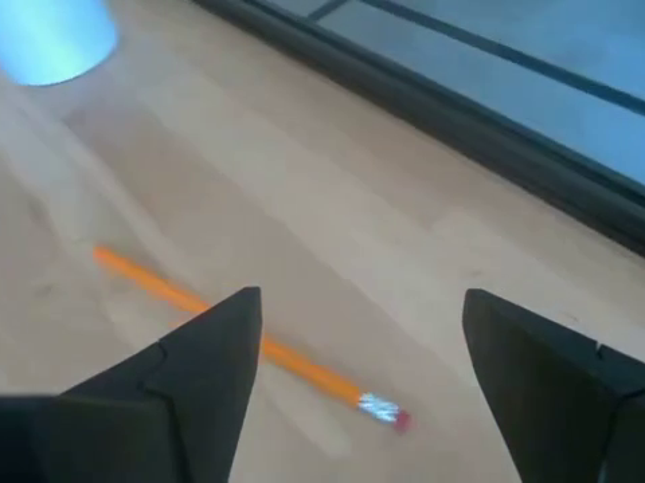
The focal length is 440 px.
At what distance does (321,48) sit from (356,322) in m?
0.200

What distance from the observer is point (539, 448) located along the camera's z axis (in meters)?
0.076

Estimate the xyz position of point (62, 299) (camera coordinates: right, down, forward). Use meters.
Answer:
(-0.133, 0.030, 0.223)

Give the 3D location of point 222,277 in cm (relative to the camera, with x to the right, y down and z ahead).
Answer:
(-5.1, 1.8, 22.2)

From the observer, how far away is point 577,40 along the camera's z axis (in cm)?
164.4

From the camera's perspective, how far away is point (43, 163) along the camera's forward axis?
28.3 centimetres

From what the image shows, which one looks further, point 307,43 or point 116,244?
point 307,43

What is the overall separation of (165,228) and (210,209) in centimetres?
2.6

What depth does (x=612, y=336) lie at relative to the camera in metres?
0.185

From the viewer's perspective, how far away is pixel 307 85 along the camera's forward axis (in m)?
0.304

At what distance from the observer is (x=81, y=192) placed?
0.869 ft

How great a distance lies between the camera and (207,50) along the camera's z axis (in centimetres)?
33.9

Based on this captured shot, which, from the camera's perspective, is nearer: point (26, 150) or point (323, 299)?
point (323, 299)

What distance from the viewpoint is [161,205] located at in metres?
0.252

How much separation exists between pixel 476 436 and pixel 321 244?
0.112 metres

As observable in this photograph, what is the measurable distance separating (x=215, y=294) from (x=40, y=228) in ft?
0.394

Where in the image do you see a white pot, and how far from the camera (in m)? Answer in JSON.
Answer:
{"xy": [40, 32], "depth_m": 0.301}

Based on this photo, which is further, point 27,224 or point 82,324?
point 27,224
